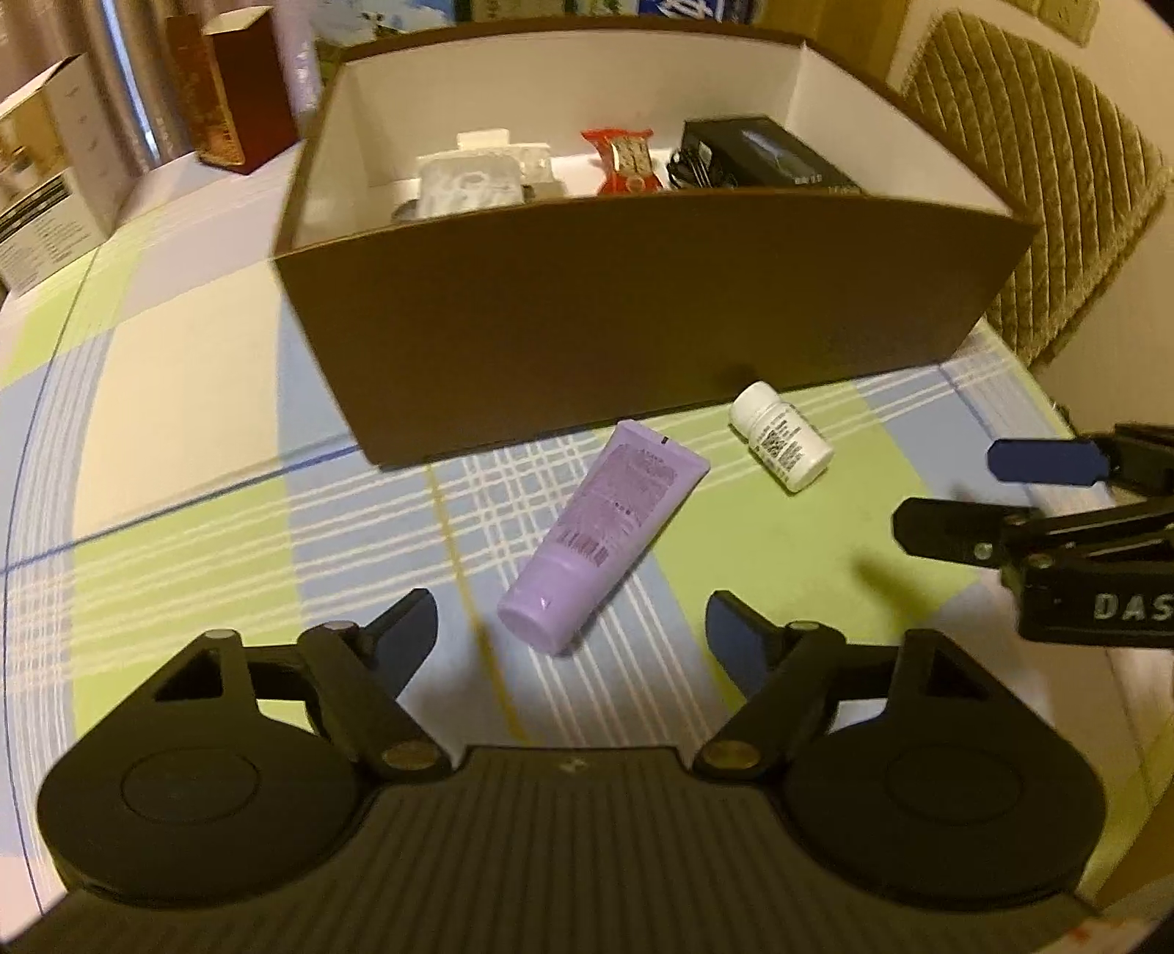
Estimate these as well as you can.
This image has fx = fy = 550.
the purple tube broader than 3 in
no
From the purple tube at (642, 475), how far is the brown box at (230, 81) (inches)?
17.3
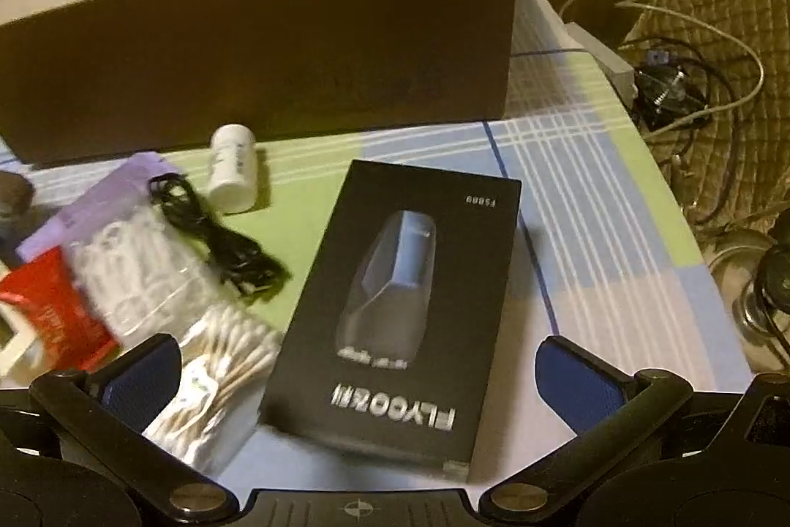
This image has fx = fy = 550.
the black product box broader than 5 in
no
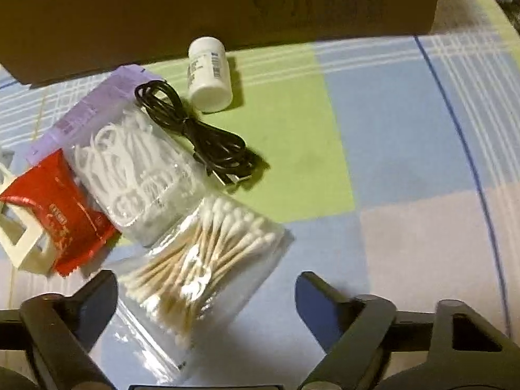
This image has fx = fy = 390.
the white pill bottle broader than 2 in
no
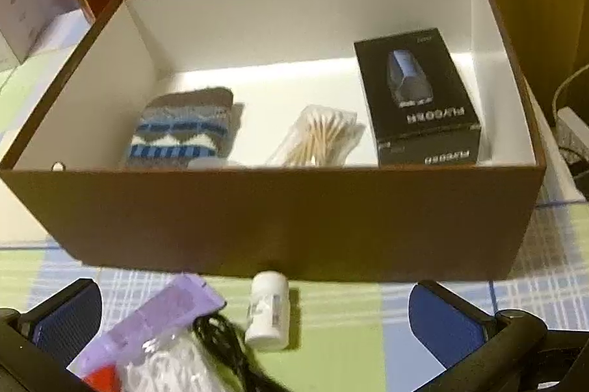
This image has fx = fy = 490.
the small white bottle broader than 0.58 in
yes
